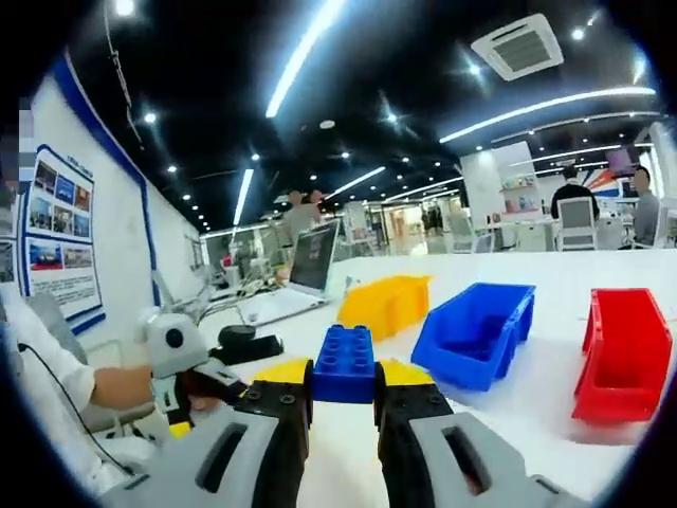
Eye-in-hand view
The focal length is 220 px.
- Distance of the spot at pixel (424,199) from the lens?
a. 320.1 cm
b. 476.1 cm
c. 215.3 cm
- b
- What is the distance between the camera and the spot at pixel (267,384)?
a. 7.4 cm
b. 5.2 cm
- a
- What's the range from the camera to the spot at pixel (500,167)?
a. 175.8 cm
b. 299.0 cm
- b
